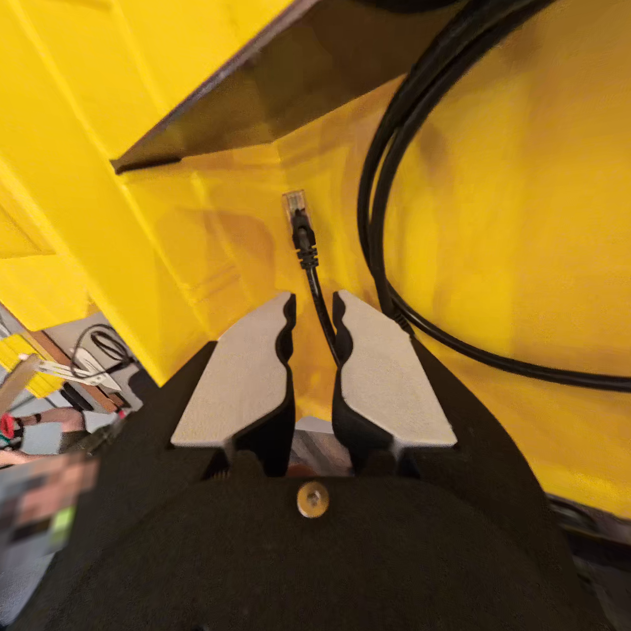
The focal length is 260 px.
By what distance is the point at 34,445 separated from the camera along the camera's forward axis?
151.3 centimetres

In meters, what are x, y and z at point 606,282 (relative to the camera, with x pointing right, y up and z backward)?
(0.107, 0.012, -0.097)

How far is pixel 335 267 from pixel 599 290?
112 millimetres

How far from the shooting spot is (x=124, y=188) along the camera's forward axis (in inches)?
3.35

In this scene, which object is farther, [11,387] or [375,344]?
[11,387]

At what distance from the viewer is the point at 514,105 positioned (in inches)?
3.39

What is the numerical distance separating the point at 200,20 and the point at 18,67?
2.69 inches

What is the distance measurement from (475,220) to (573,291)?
4.7cm

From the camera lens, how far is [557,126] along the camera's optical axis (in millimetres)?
83

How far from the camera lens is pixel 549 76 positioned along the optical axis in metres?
0.08

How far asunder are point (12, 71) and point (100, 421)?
206.4 centimetres

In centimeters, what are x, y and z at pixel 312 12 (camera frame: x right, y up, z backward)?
(0.0, 4.7, -4.1)

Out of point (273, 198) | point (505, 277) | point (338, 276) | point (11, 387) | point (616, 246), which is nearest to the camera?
point (616, 246)

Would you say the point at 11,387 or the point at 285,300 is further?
the point at 11,387

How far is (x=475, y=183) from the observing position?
0.10 metres

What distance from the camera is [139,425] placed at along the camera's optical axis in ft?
0.22

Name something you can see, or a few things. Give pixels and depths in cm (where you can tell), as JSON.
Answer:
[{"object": "yellow bin", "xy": [512, 204], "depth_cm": 9.9}, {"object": "black ethernet cord", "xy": [319, 304]}, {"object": "coiled black cable", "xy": [379, 211]}]

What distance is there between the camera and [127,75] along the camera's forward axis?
0.09 meters
